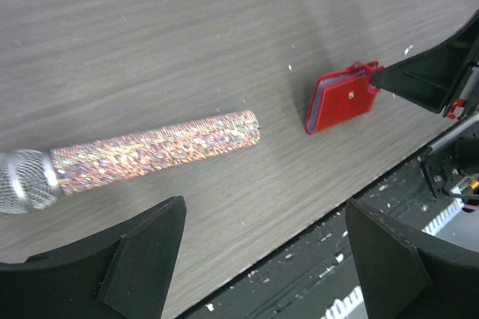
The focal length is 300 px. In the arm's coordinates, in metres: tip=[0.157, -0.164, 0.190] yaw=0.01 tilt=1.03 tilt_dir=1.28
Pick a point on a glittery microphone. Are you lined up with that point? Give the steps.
Glittery microphone: at (28, 176)
Where the gripper would land if lowered vertically: (189, 196)
Gap right in the picture ≈ -0.126 m
Gap up in the picture ≈ 0.015 m
Picture right, in the arm's axes = (cos(yaw), sin(yaw)) = (cos(0.01), sin(0.01)) = (1.000, 0.010)
Picture up, in the arm's axes = (-sin(yaw), cos(yaw)) = (-0.010, 1.000)
Move = gap right × picture right + gap up × picture up = -0.126 × (1.000, 0.010) + 0.015 × (-0.010, 1.000) = (-0.126, 0.014) m
Target = tip + move = (0.157, -0.164) + (-0.126, 0.014) = (0.031, -0.150) m
Length of the move = √((-0.126)² + 0.014²) = 0.127 m
Lined up (within 0.02 m)? 0.127 ≥ 0.02, so no
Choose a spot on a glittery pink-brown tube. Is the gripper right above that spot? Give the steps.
Glittery pink-brown tube: at (95, 164)
Where the gripper would land if lowered vertically: (189, 196)
Gap right in the picture ≈ -0.085 m
Gap up in the picture ≈ 0.026 m
Picture right, in the arm's axes = (cos(yaw), sin(yaw)) = (cos(0.01), sin(0.01)) = (1.000, 0.010)
Picture up, in the arm's axes = (-sin(yaw), cos(yaw)) = (-0.010, 1.000)
Move = gap right × picture right + gap up × picture up = -0.085 × (1.000, 0.010) + 0.026 × (-0.010, 1.000) = (-0.085, 0.025) m
Target = tip + move = (0.157, -0.164) + (-0.085, 0.025) = (0.072, -0.139) m
Length of the move = √((-0.085)² + 0.025²) = 0.089 m
Lined up (within 0.02 m)? 0.089 ≥ 0.02, so no
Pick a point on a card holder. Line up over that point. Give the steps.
Card holder: at (343, 96)
Where the gripper would land if lowered vertically: (189, 196)
Gap right in the picture ≈ 0.168 m
Gap up in the picture ≈ 0.118 m
Picture right, in the arm's axes = (cos(yaw), sin(yaw)) = (cos(0.01), sin(0.01)) = (1.000, 0.010)
Picture up, in the arm's axes = (-sin(yaw), cos(yaw)) = (-0.010, 1.000)
Move = gap right × picture right + gap up × picture up = 0.168 × (1.000, 0.010) + 0.118 × (-0.010, 1.000) = (0.167, 0.120) m
Target = tip + move = (0.157, -0.164) + (0.167, 0.120) = (0.324, -0.044) m
Length of the move = √(0.167² + 0.120²) = 0.206 m
Lined up to begin with (within 0.02 m)? 0.206 ≥ 0.02, so no
